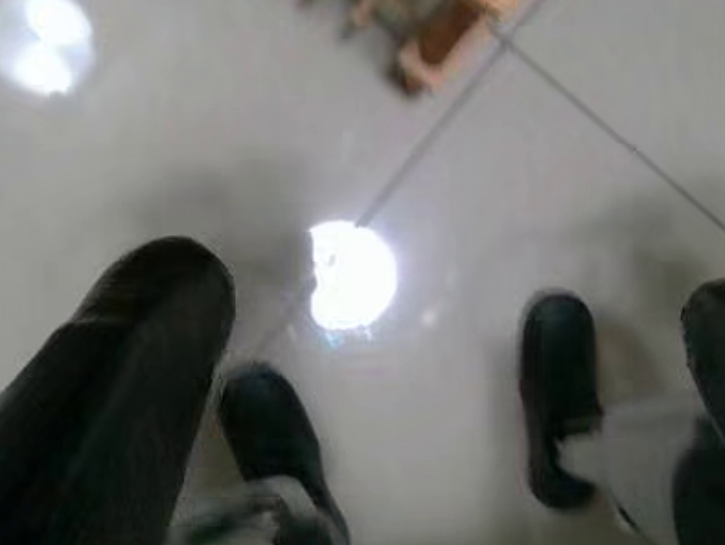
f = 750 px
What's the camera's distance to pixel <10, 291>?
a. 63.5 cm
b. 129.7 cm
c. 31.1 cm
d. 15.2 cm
a

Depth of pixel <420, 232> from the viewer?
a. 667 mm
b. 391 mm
a

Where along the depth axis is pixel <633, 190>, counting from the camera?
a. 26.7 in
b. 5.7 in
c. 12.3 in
a

